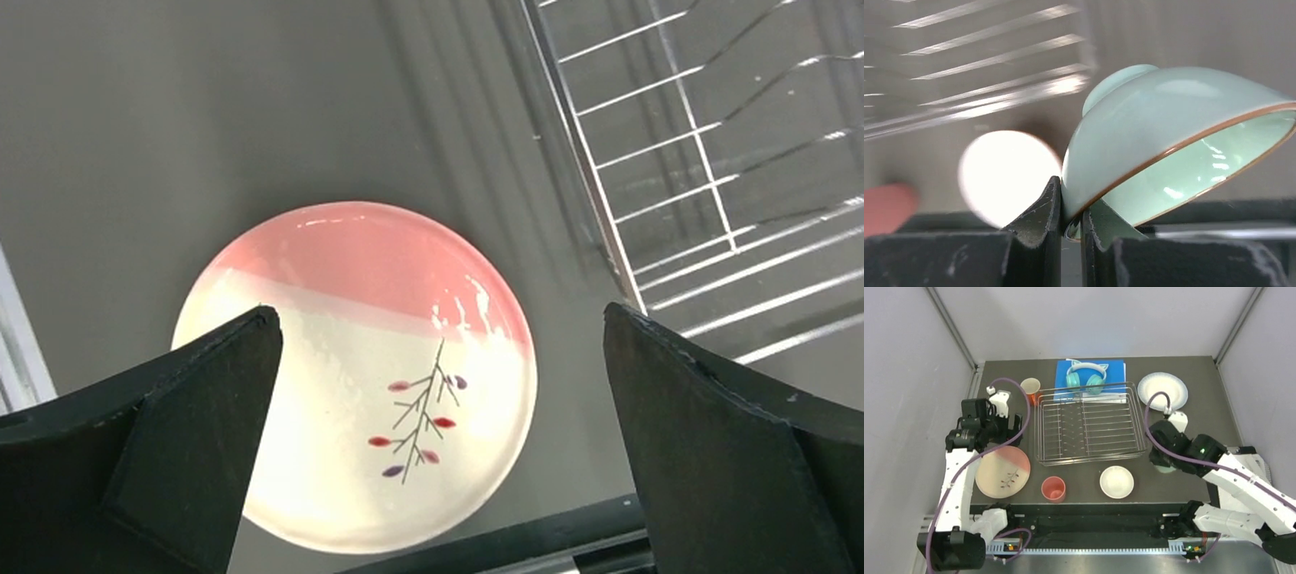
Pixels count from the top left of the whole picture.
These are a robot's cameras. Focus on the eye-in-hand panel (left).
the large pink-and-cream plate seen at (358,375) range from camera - 327 millimetres.
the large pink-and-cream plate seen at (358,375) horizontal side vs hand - Left.
